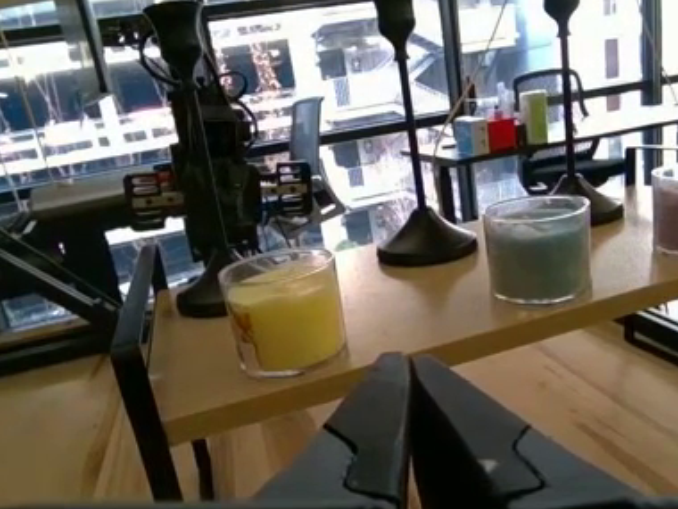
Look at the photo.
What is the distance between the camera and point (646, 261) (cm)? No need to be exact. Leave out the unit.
30
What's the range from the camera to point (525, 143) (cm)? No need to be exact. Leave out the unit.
245
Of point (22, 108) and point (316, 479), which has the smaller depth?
point (316, 479)
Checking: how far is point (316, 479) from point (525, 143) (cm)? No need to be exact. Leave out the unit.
257
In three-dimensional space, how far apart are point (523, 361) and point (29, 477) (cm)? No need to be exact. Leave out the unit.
44
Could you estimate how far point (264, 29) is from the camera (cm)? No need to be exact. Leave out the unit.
370
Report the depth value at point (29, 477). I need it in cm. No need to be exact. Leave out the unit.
47
